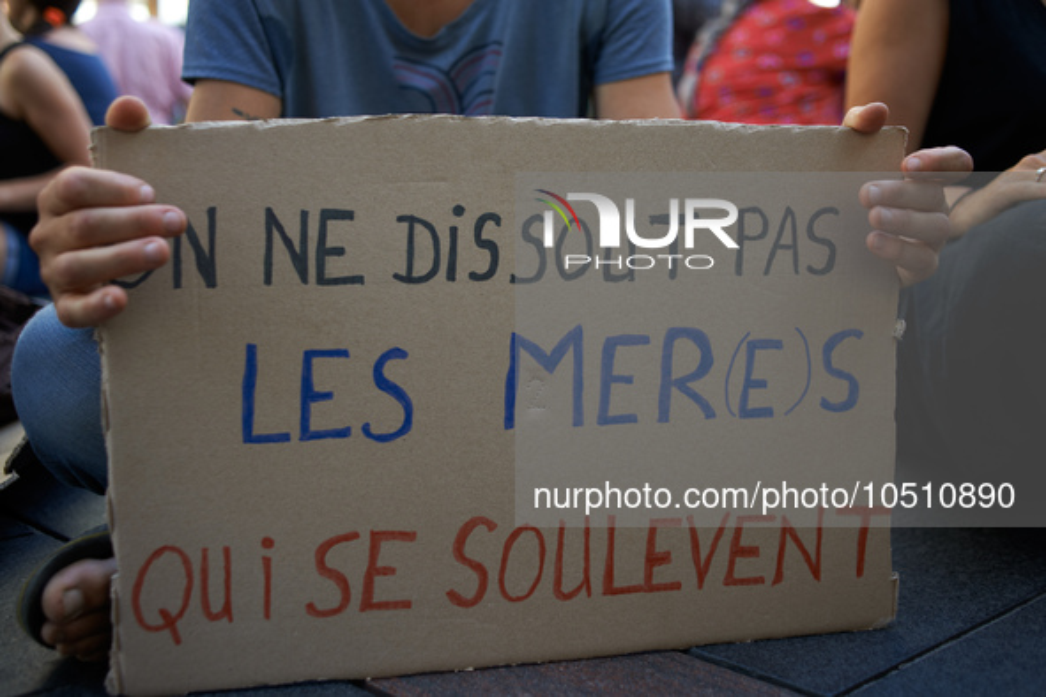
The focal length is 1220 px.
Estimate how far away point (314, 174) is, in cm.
71.0
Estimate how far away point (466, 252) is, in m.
0.72
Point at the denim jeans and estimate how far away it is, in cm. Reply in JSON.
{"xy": [61, 398], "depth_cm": 79.7}
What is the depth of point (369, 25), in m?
0.94
